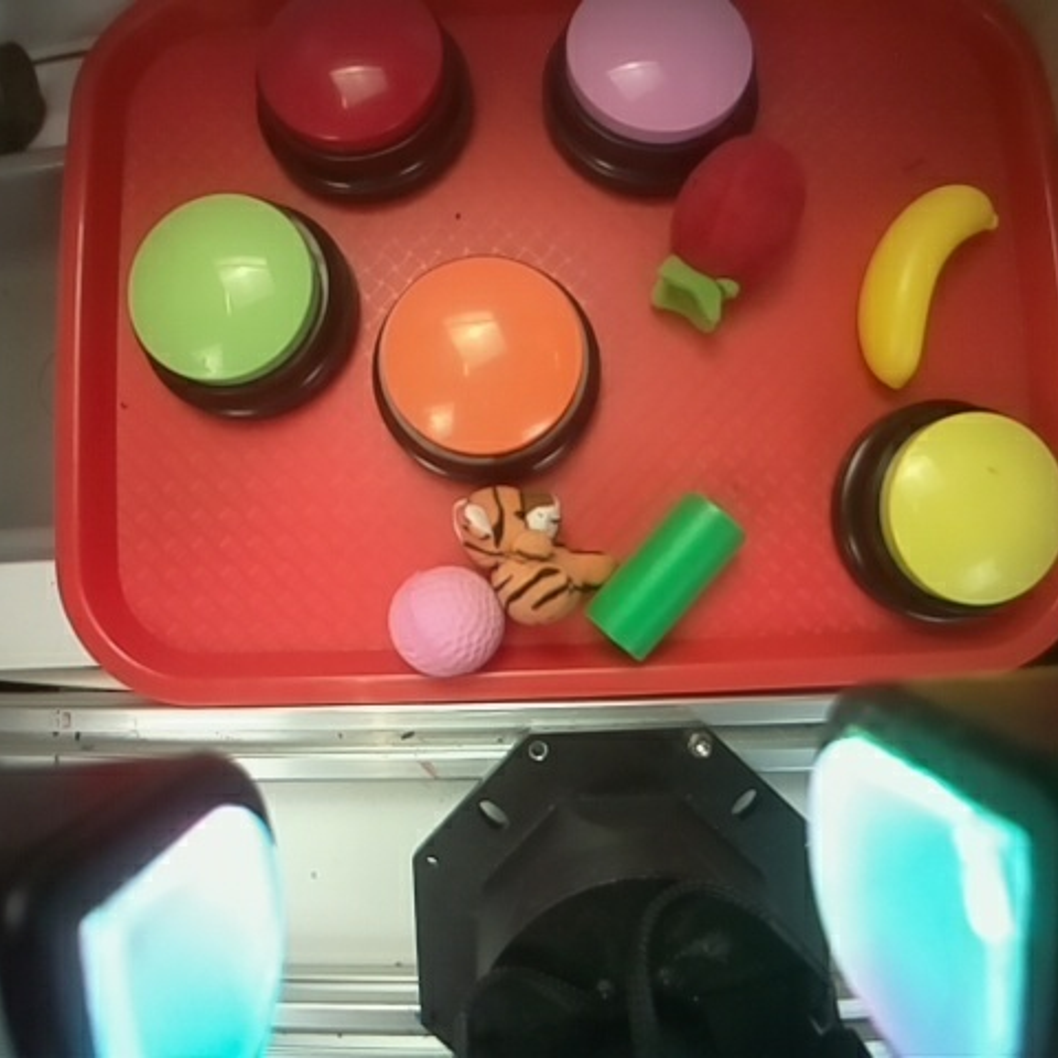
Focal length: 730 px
Sweeping your gaze from the left side of the picture, which of the green plastic cylinder at pixel column 664, row 576 or the pink dimpled ball would you notice earlier?
Answer: The pink dimpled ball
Going left to right through the image, is the green leaf the first of the light green-topped button at pixel column 230, row 292 and the green leaf you would count?
Answer: No
Sweeping the green leaf away from the dark red-topped button at pixel column 353, row 78 means moving it which way in the image, right or left?
Answer: Right
Sweeping your eyes left to right across the picture, which one do you see second, the striped plush tiger or the dark red-topped button at pixel column 353, row 78?
Answer: The striped plush tiger
If this photo were rotated 90 degrees counterclockwise, would the purple-topped button at pixel column 655, row 71 be above or below the light green-topped button at pixel column 230, row 292?
Answer: Above
Which direction, right or left, would a camera pan that heads away from the red plastic tray at pixel column 285, row 596?
Answer: Right
